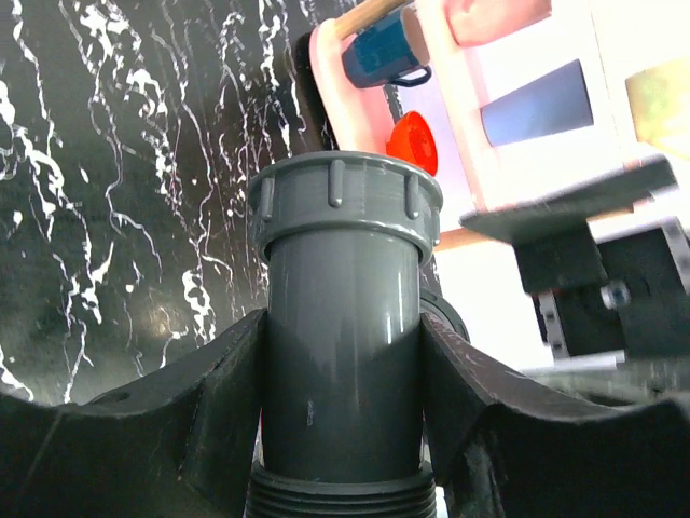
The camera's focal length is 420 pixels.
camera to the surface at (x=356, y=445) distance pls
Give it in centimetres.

It's 10.8 centimetres away.

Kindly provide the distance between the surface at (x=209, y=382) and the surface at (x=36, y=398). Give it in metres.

Somewhere around 0.275 metres.

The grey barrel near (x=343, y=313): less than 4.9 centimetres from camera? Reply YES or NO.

NO

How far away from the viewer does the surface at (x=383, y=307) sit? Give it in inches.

It's 4.7 inches away.

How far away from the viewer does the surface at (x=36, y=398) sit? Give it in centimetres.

The camera is 27.9 centimetres from the surface at (x=36, y=398).

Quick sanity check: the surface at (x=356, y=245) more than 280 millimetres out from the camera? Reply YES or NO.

NO

